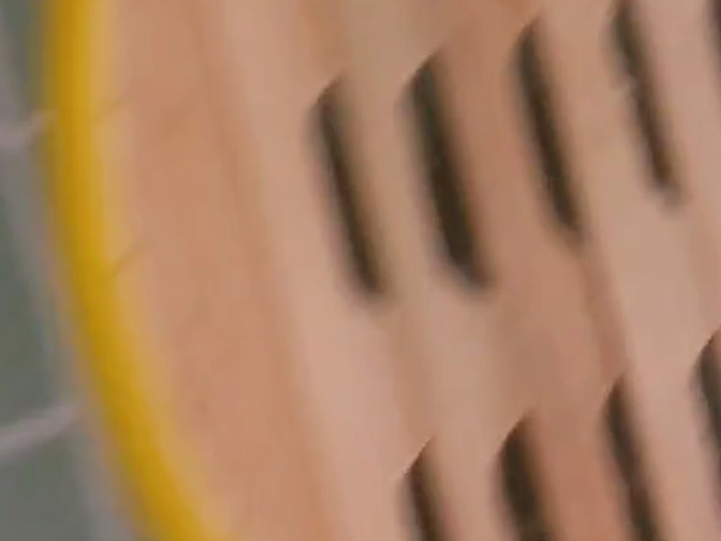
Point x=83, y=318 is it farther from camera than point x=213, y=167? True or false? False
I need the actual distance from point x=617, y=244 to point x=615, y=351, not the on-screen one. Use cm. 1.5
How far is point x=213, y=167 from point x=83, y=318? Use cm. 3.5
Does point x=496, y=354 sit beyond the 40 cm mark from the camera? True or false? False
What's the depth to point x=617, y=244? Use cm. 22.9
